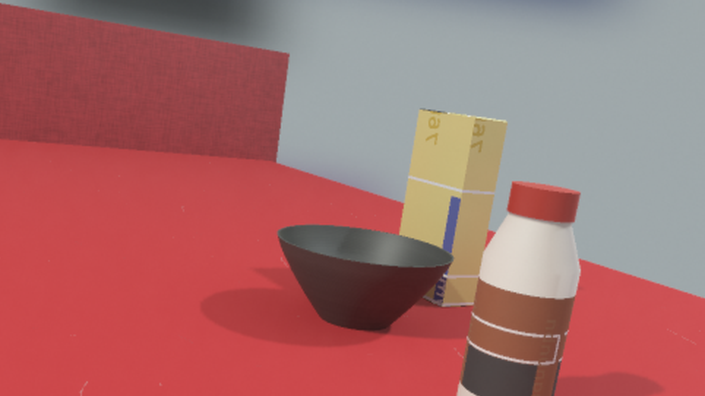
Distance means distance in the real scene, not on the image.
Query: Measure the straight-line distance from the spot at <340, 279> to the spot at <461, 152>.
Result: 153 millimeters.
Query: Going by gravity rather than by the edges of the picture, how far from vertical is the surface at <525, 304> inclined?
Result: 0 degrees.
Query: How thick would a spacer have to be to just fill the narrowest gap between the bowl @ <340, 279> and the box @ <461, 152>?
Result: 30 millimeters.
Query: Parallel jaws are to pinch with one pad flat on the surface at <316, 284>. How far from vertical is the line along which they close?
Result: 56 degrees.
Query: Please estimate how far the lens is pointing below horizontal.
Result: 7 degrees.
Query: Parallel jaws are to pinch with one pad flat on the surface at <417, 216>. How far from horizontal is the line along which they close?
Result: 0 degrees.
